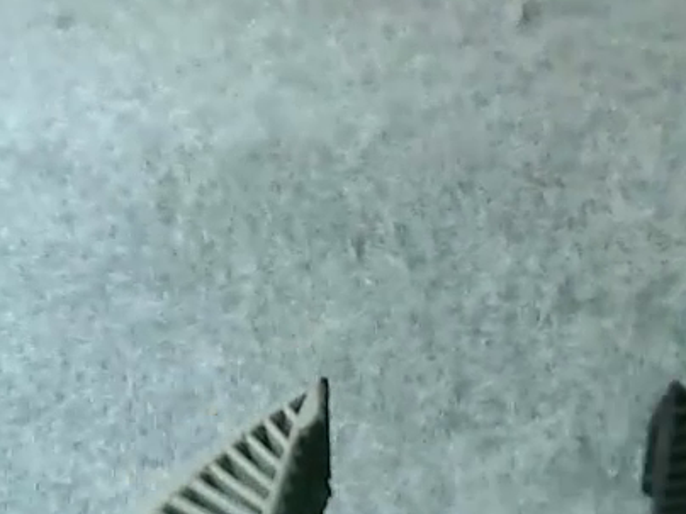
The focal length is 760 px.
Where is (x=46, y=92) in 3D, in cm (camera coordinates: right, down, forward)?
(-13.3, -7.4, 36.0)

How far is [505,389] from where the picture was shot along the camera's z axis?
0.231 meters

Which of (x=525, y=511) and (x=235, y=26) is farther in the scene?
(x=235, y=26)

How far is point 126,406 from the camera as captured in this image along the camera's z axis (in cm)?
28.2

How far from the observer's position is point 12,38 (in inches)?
15.10

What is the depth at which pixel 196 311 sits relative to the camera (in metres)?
0.286

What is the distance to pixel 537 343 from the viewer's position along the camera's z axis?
9.14 inches

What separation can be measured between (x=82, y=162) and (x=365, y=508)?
0.635ft

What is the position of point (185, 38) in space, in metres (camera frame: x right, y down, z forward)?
(-0.067, -0.094, 0.339)

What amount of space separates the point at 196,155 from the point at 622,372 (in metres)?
0.184

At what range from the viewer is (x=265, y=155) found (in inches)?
11.79

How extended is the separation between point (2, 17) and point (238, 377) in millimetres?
240

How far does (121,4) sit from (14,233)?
0.380 feet

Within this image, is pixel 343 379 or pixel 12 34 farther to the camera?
pixel 12 34

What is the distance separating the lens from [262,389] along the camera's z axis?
10.37 inches

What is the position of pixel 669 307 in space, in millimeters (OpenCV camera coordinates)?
(97, 15, 221)

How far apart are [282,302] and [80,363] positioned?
84mm

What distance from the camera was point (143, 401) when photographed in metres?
0.280

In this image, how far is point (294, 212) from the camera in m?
0.285

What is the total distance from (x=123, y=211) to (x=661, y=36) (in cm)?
21.3
